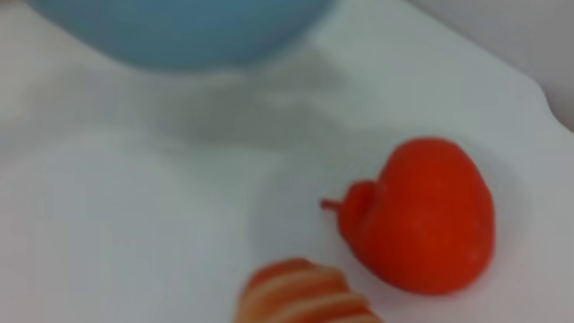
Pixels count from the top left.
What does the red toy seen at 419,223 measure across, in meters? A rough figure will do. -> Looks like 0.07 meters.
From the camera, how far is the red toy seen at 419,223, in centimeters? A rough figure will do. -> Estimated at 32 centimeters.
